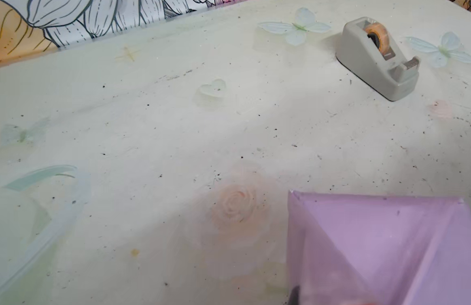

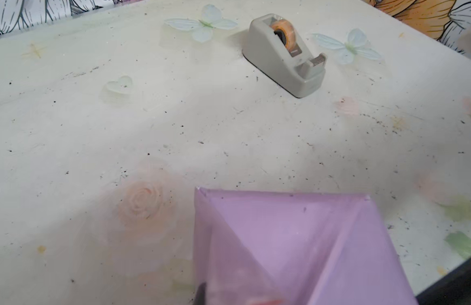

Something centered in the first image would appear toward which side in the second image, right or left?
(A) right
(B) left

(B) left

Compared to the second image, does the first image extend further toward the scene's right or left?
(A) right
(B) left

(B) left

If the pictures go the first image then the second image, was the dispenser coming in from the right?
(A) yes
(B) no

(A) yes

